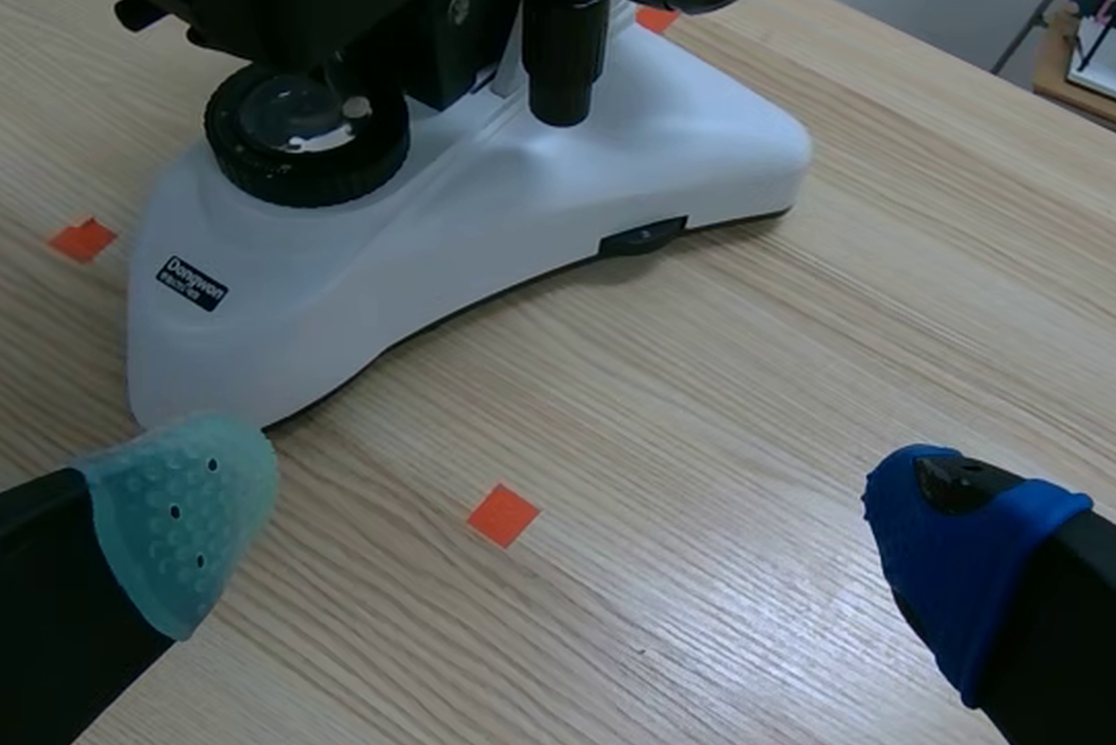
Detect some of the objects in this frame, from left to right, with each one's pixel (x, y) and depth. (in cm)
1. orange tape square: [83, 242]; 33.0 cm
2. orange tape square: [502, 516]; 29.7 cm

